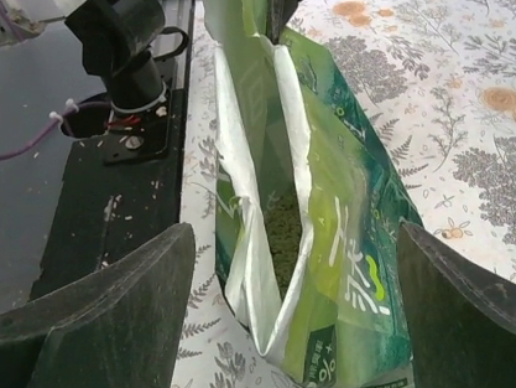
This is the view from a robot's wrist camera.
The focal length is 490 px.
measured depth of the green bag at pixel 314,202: 16.1cm.
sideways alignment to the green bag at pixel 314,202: Right by 0.6cm.
